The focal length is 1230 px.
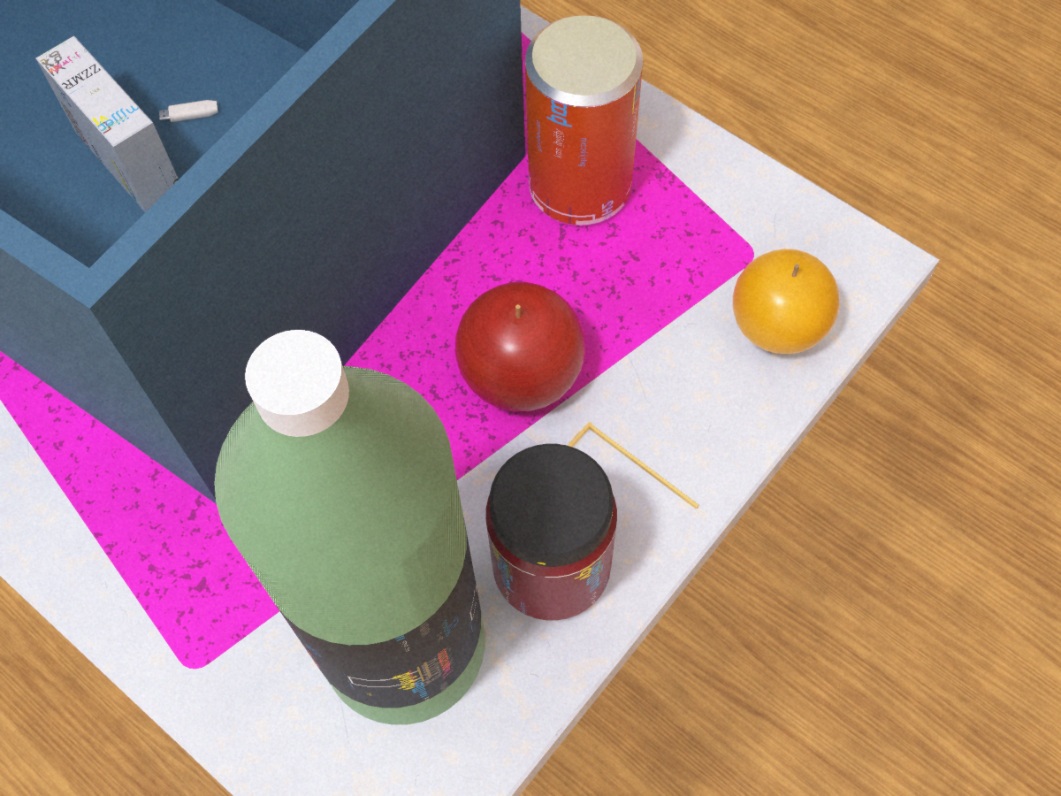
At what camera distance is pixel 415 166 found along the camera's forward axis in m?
0.679

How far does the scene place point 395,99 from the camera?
2.039 ft

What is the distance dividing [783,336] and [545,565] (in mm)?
211

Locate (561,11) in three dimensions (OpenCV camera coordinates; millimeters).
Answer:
(50, -628, 1992)

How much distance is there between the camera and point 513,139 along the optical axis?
77.3cm

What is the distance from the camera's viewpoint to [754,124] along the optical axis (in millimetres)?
1881

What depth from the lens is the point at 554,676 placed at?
65.1 cm

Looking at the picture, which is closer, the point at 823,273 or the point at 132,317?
the point at 132,317

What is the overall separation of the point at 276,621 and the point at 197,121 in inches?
13.83

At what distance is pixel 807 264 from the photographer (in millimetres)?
698

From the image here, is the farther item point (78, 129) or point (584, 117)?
point (78, 129)

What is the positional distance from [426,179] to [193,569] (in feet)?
0.836

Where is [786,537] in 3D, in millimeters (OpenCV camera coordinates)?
(330, 179, 1581)

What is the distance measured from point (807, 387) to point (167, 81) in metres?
0.473

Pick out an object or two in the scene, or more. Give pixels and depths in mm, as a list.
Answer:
- box (109, 122): 727 mm
- hex key (633, 460): 703 mm

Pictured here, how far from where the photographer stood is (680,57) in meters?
1.944

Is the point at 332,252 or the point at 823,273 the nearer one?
the point at 332,252

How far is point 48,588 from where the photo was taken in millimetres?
678
